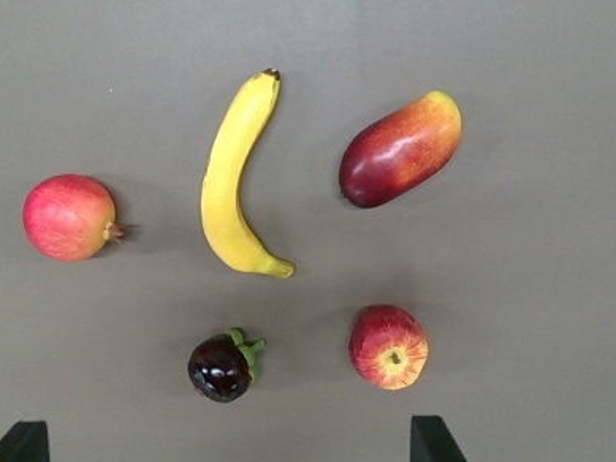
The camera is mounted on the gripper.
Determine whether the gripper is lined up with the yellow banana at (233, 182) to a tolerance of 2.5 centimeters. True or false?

False

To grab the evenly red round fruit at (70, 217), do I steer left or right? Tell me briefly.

Left!

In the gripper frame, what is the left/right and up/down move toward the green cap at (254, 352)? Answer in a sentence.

The alignment correction needed for the green cap at (254, 352) in the gripper's frame is 0.8 centimeters to the left and 11.7 centimeters down.

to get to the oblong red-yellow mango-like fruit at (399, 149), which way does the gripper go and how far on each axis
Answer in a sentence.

Move 11.3 centimeters to the right, 7.5 centimeters up and 34.4 centimeters forward.

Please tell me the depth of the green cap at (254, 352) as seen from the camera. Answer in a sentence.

The green cap at (254, 352) sits about 58.3 centimeters away.

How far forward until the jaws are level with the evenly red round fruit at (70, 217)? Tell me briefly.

35.4 centimeters forward.

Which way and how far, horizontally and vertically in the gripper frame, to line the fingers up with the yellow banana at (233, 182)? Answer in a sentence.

The alignment correction needed for the yellow banana at (233, 182) in the gripper's own frame is 2.4 centimeters to the left and 4.6 centimeters up.

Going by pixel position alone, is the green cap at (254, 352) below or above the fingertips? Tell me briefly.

The green cap at (254, 352) appears above the fingertips in the photo.

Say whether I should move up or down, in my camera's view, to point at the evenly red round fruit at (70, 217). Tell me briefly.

Up, in the image.

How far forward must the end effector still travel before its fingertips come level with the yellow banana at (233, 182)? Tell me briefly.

About 37.7 centimeters.

